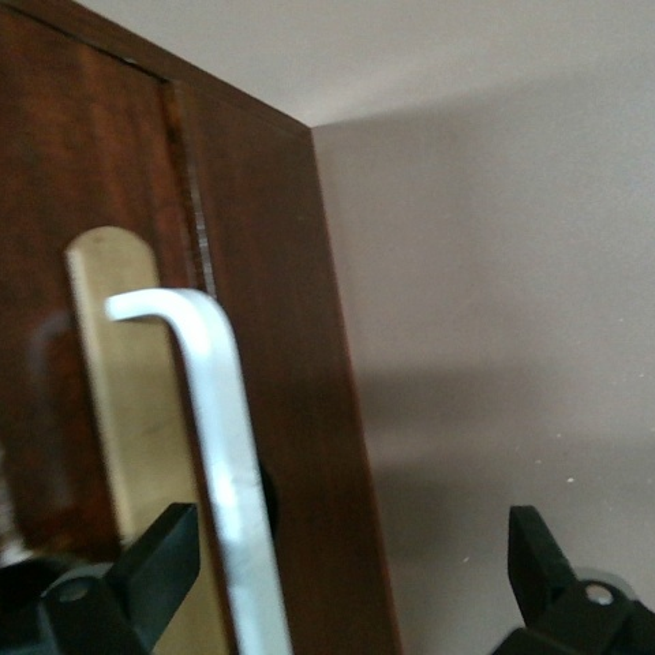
(1) What lateral offset do the fingertips have to make up to be aligned with the drawer at (70, 273)?
(1) right: 8 cm
(2) left: 8 cm
Solution: (2)
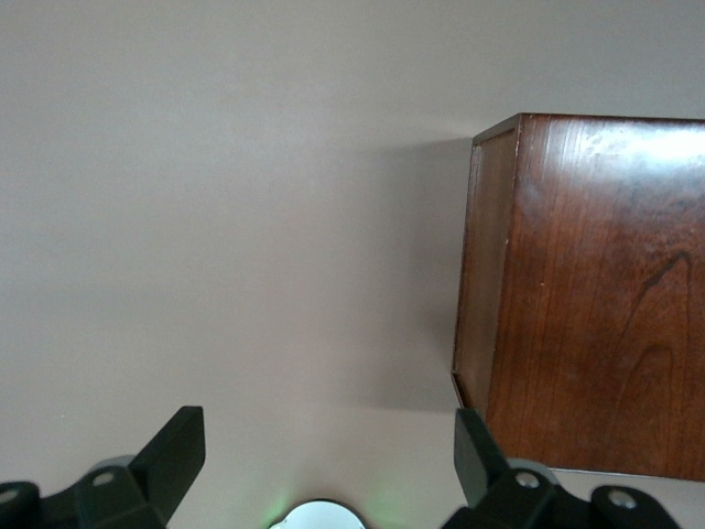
(2) What lateral offset do the fingertips have to make up to be aligned with the box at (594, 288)?
(1) right: 23 cm
(2) left: 23 cm
Solution: (1)
